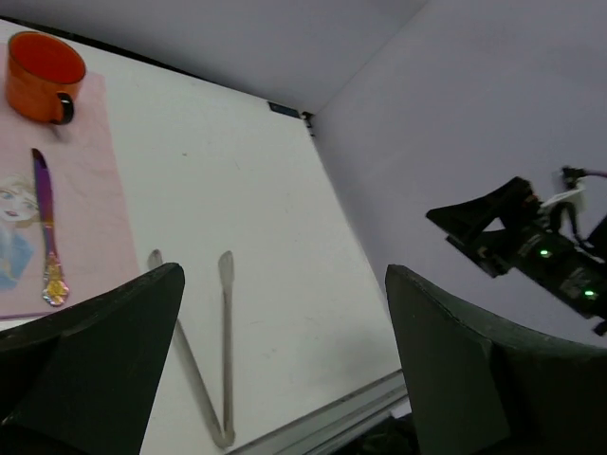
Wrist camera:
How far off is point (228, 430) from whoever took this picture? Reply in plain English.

That's 0.485 meters.

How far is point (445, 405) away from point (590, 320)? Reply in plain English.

I'd say 0.709 meters.

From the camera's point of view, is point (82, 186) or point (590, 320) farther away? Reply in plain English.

Point (590, 320) is the more distant one.

